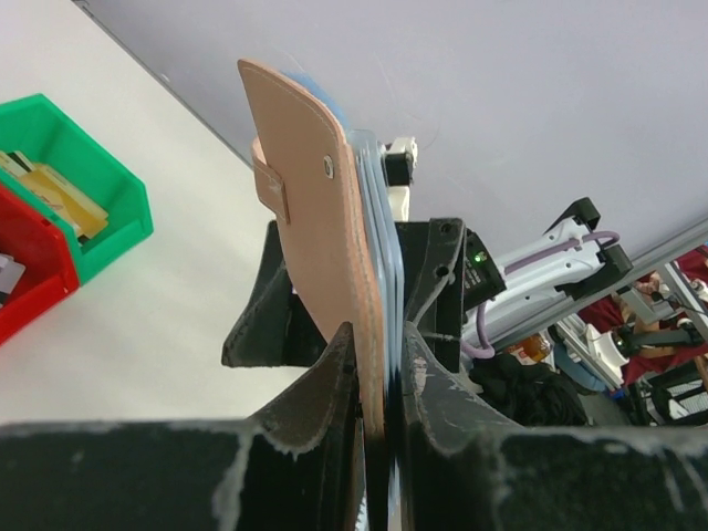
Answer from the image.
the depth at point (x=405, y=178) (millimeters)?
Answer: About 334 mm from the camera.
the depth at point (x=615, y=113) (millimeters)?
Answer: About 702 mm from the camera.
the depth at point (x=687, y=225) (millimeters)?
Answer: About 761 mm from the camera.
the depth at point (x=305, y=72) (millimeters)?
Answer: About 807 mm from the camera.
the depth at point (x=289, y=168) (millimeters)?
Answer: About 164 mm from the camera.
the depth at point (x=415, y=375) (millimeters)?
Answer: About 96 mm from the camera.
